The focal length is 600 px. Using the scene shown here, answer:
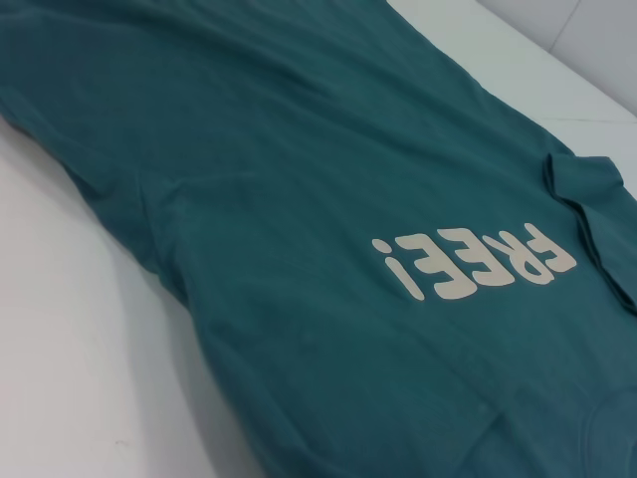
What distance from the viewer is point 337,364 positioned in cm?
27.4

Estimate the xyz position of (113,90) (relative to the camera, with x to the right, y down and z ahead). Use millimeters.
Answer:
(-125, -96, 386)

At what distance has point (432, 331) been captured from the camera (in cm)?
31.9

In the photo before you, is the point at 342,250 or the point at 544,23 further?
the point at 544,23

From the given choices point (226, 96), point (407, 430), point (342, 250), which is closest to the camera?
point (407, 430)

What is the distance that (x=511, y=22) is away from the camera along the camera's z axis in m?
0.991

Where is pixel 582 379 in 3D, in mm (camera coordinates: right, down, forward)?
(149, 76, 338)

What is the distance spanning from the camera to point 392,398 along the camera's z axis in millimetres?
271

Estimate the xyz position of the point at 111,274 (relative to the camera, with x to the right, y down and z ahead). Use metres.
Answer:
(-0.091, 0.014, 0.276)

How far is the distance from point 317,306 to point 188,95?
19.6 centimetres

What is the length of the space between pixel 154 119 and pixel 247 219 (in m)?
0.097

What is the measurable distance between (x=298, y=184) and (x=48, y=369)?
19.6 cm

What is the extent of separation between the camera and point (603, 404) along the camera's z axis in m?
0.329

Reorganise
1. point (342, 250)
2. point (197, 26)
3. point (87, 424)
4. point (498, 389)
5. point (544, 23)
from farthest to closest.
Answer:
point (544, 23) → point (197, 26) → point (342, 250) → point (498, 389) → point (87, 424)

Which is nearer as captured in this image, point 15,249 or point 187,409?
point 187,409

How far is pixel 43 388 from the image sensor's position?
222 mm

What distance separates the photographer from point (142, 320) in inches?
10.31

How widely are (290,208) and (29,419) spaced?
0.188 meters

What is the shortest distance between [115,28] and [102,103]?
0.110 meters

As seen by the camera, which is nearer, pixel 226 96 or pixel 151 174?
pixel 151 174

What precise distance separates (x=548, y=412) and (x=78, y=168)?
0.878 feet

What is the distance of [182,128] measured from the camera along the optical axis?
0.380 meters

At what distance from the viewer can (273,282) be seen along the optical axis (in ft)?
0.992
